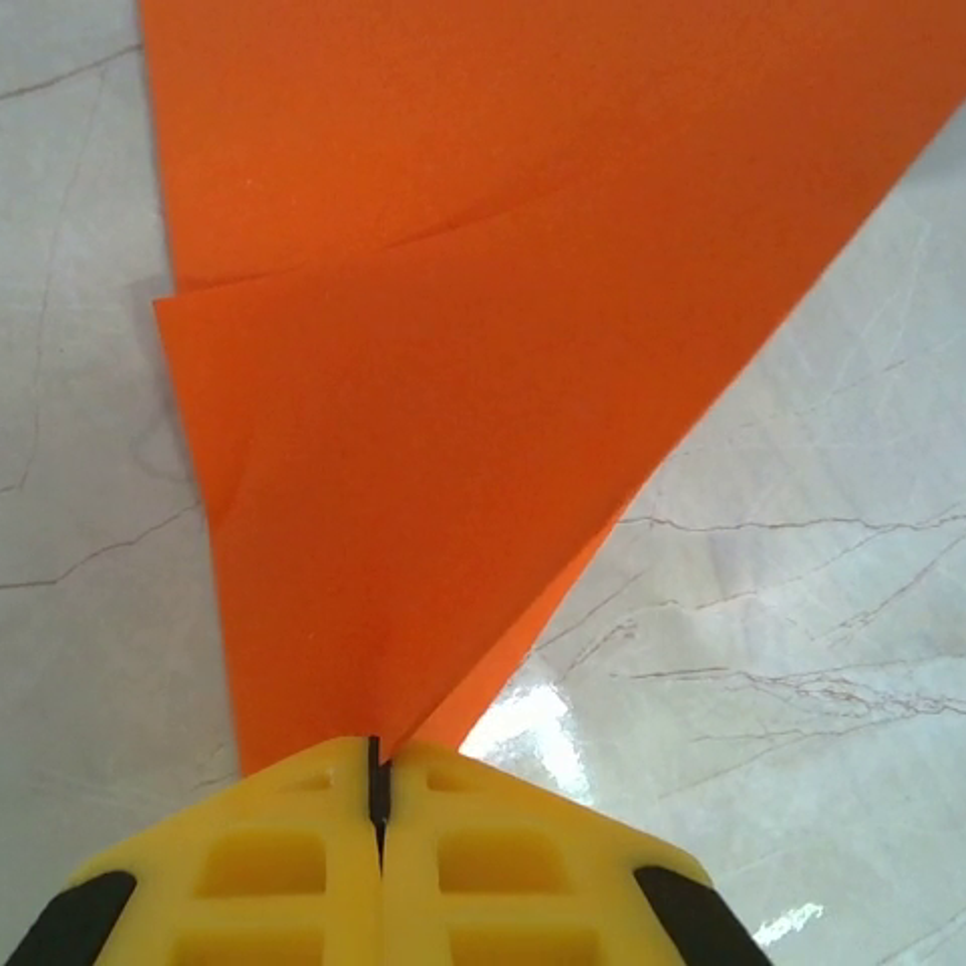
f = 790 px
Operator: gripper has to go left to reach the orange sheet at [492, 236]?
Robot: No.
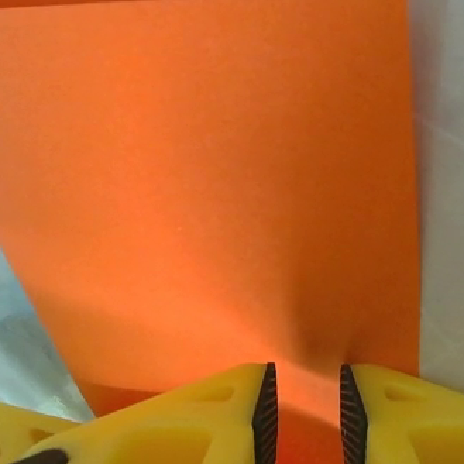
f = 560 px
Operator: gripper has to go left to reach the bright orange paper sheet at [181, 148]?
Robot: Yes.
